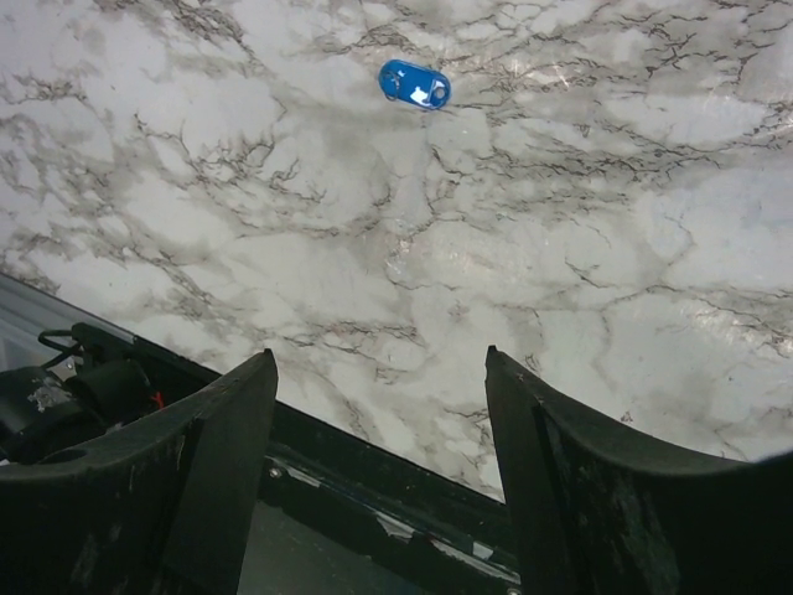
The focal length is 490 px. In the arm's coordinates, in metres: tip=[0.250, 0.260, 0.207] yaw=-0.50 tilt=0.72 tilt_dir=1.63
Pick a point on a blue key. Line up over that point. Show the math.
Blue key: at (423, 87)
Where the gripper would land: (514, 256)
Gap right in the image: about -0.061 m
Gap up in the image: about 0.106 m
Image right, in the arm's axes = (cos(yaw), sin(yaw)) = (cos(-0.50), sin(-0.50)) = (0.878, -0.479)
Image up, in the arm's axes = (-sin(yaw), cos(yaw)) = (0.479, 0.878)
Move = gap right * image right + gap up * image up = -0.061 * (0.878, -0.479) + 0.106 * (0.479, 0.878) = (-0.003, 0.122) m
New position = tip + move = (0.250, 0.260) + (-0.003, 0.122) = (0.247, 0.382) m
Distance to move = sqrt((-0.003)^2 + 0.122^2) = 0.122 m
Lined up before moving (within 0.02 m)? 0.122 >= 0.02, so no
